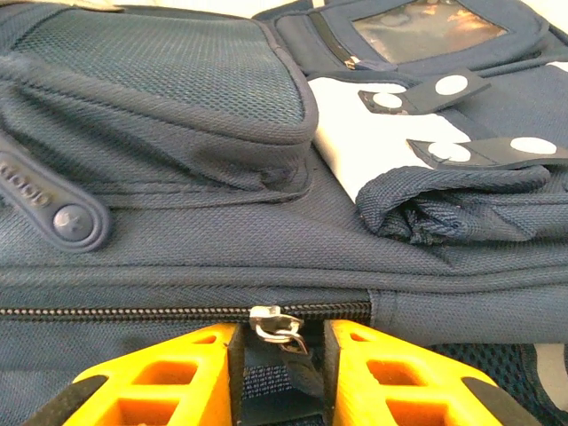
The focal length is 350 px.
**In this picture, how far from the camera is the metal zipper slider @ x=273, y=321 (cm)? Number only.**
8.8

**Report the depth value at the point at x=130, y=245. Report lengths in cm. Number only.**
8.8

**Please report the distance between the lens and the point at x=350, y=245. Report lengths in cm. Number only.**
9.7

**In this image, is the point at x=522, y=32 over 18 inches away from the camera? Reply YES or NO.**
NO

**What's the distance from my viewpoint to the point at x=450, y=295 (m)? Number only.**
0.098

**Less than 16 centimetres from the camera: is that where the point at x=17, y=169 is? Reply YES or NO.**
YES

